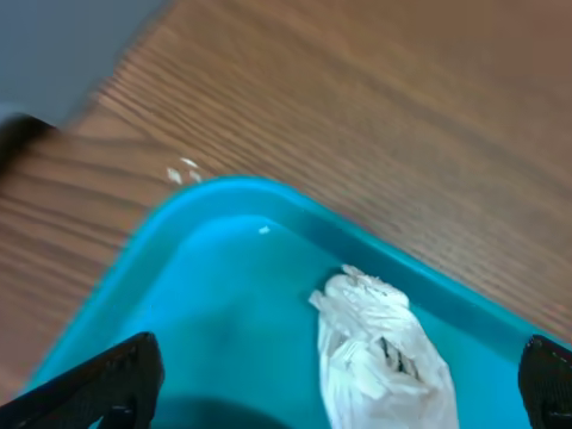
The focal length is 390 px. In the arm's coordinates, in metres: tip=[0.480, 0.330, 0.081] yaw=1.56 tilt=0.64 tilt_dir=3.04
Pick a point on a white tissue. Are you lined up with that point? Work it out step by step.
White tissue: at (387, 389)
Where the gripper would land if lowered straight down: (326, 329)
Error right in the image ≈ 0.022 m
Error up in the image ≈ -0.021 m
Image right, in the arm's axes = (cos(yaw), sin(yaw)) = (cos(1.56), sin(1.56)) = (0.011, 1.000)
Image up, in the arm's axes = (-sin(yaw), cos(yaw)) = (-1.000, 0.011)
Move = error right × image right + error up × image up = 0.022 × (0.011, 1.000) + (-0.021) × (-1.000, 0.011) = (0.021, 0.022) m
Goal = tip + move = (0.480, 0.330) + (0.021, 0.022) = (0.501, 0.352) m
Distance to move = √(0.021² + 0.022²) = 0.030 m
Lined up (within 0.02 m)? 0.030 ≥ 0.02, so no
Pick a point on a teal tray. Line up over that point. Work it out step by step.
Teal tray: at (229, 256)
Where the gripper would land if lowered straight down: (326, 329)
Error right in the image ≈ -0.046 m
Error up in the image ≈ 0.032 m
Image right, in the arm's axes = (cos(yaw), sin(yaw)) = (cos(1.56), sin(1.56)) = (0.011, 1.000)
Image up, in the arm's axes = (-sin(yaw), cos(yaw)) = (-1.000, 0.011)
Move = error right × image right + error up × image up = -0.046 × (0.011, 1.000) + 0.032 × (-1.000, 0.011) = (-0.033, -0.046) m
Goal = tip + move = (0.480, 0.330) + (-0.033, -0.046) = (0.447, 0.284) m
Distance to move = √((-0.033)² + (-0.046)²) = 0.057 m
Lined up already (within 0.02 m)? 0.057 ≥ 0.02, so no
